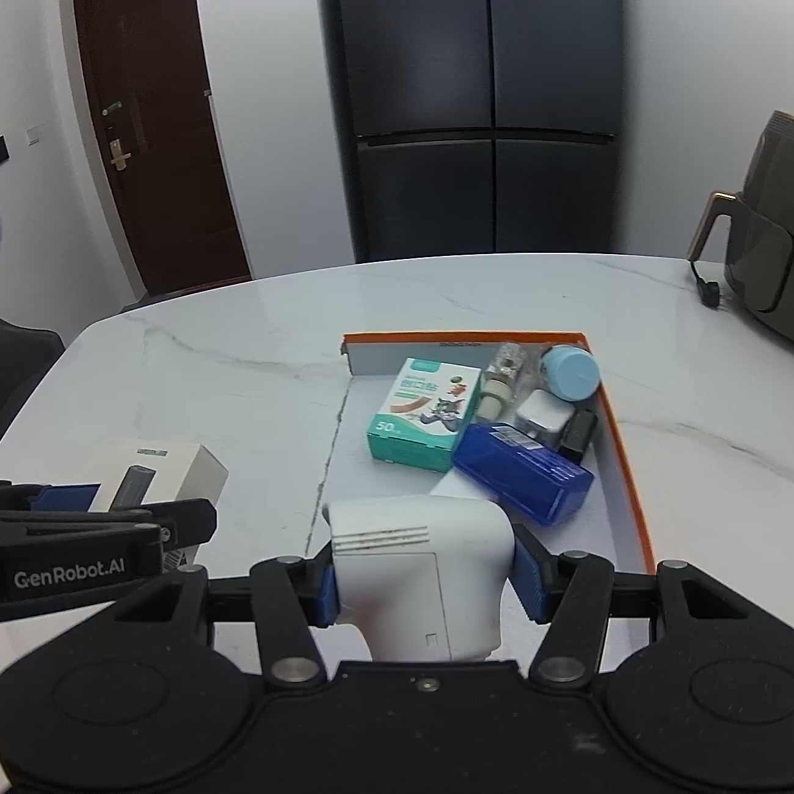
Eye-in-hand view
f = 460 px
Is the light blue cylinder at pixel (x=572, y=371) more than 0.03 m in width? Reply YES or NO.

YES

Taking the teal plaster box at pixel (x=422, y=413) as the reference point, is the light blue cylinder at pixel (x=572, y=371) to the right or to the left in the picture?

right

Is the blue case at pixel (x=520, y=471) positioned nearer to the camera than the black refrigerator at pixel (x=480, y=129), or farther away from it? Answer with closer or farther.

closer

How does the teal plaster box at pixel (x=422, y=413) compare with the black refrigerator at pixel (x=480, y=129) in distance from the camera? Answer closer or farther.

closer

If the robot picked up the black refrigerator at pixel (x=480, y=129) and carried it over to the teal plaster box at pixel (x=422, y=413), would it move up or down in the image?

down

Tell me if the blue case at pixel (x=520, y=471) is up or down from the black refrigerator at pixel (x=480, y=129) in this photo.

down

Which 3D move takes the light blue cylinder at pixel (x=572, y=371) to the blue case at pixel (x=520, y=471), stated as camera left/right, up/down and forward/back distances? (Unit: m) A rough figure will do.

left: 0.05, down: 0.07, back: 0.06

